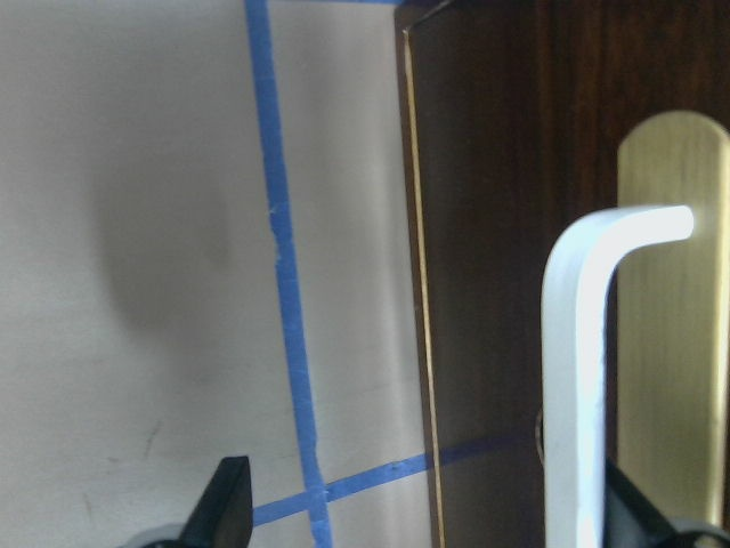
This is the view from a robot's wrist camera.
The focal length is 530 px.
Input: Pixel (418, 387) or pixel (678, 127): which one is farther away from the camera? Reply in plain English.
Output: Between pixel (678, 127) and pixel (418, 387), the one that lies farther from the camera is pixel (418, 387).
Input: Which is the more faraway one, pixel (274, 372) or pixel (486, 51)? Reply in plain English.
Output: Measured from the camera, the farther of pixel (274, 372) and pixel (486, 51) is pixel (274, 372).
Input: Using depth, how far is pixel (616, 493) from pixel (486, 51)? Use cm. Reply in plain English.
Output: The distance from pixel (616, 493) to pixel (486, 51) is 14.9 centimetres.
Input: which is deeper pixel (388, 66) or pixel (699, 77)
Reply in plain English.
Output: Of pixel (388, 66) and pixel (699, 77), the one with the larger depth is pixel (388, 66).
